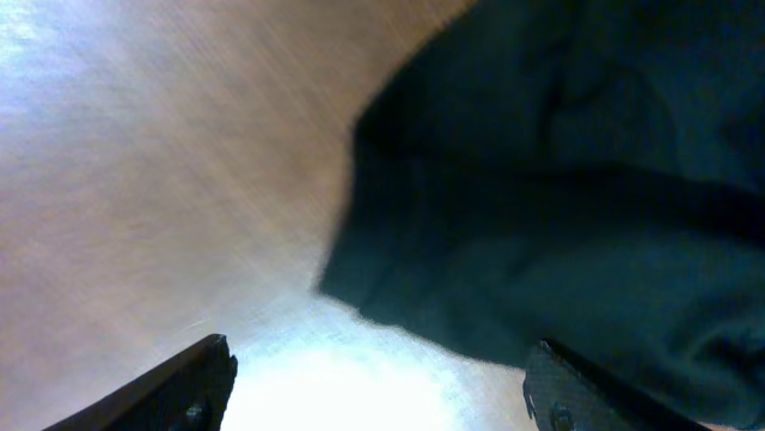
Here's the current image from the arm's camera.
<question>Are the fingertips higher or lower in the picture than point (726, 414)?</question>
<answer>higher</answer>
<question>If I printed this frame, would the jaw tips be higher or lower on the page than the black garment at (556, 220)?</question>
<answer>lower</answer>
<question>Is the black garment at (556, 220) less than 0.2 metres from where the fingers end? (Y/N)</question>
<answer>Y</answer>
